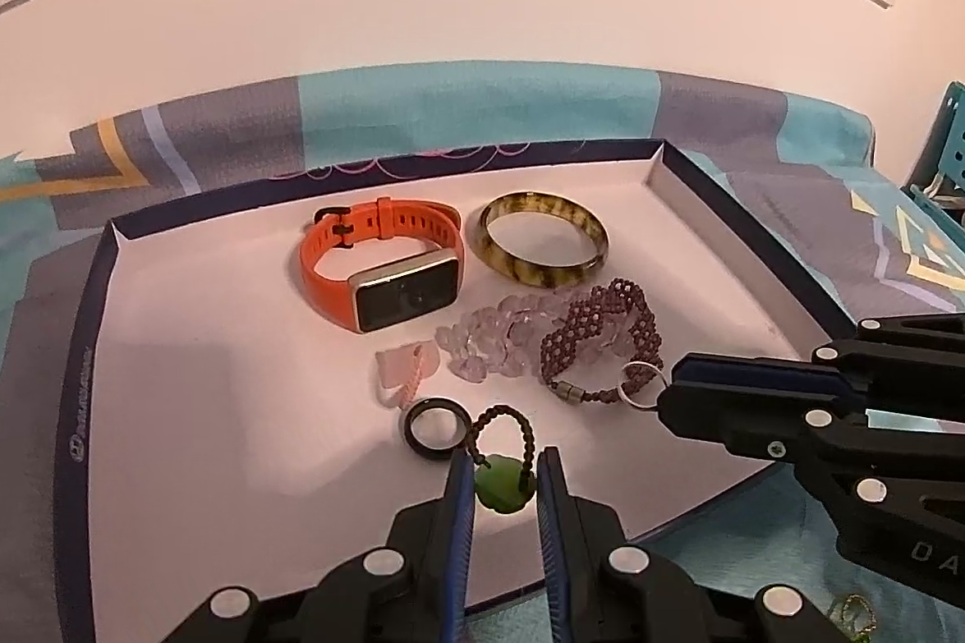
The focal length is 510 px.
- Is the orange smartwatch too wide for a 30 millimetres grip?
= yep
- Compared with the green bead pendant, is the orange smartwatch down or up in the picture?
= up
